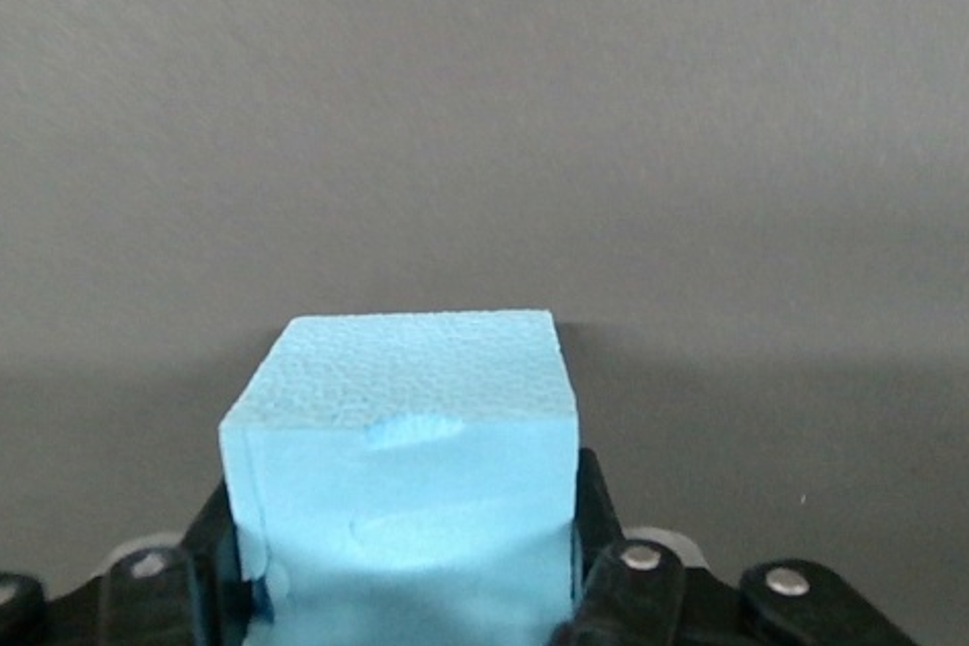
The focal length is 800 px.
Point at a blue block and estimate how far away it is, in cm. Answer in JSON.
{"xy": [401, 444], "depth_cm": 12.6}
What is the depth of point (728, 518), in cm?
20.3
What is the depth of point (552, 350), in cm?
15.7
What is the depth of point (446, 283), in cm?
20.1
